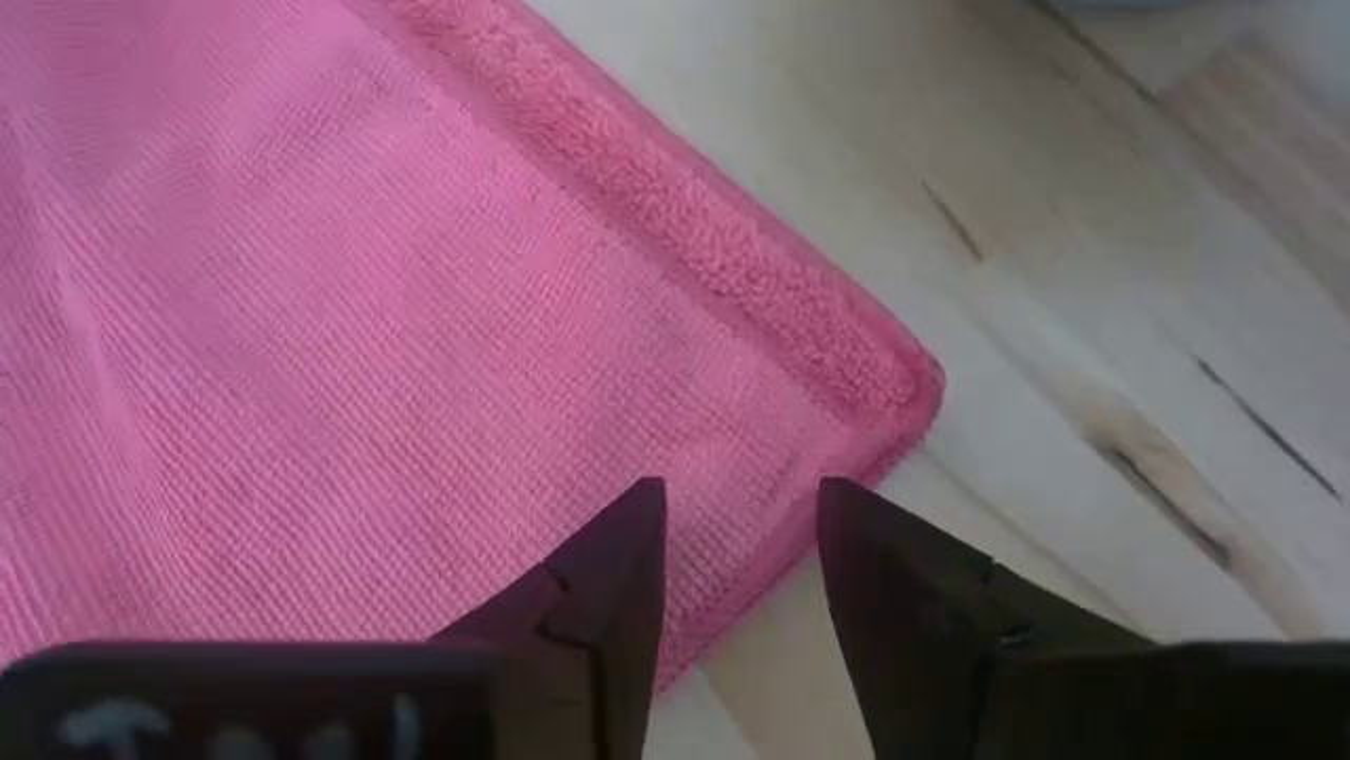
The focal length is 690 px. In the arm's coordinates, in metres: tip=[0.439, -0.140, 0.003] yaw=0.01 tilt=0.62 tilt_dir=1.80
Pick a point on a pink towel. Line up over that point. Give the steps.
Pink towel: at (406, 305)
Where the gripper would land: (748, 504)
Offset right in the image ≈ -0.066 m
Offset up in the image ≈ 0.040 m
Image right, in the arm's axes = (cos(yaw), sin(yaw)) = (cos(0.01), sin(0.01)) = (1.000, 0.010)
Image up, in the arm's axes = (-sin(yaw), cos(yaw)) = (-0.010, 1.000)
Move = offset right * image right + offset up * image up = -0.066 * (1.000, 0.010) + 0.040 * (-0.010, 1.000) = (-0.066, 0.039) m
Target = tip + move = (0.439, -0.140) + (-0.066, 0.039) = (0.373, -0.101) m
Length of the move = sqrt((-0.066)^2 + 0.039^2) = 0.077 m
Lined up before the move (within 0.02 m)? 0.077 >= 0.02, so no
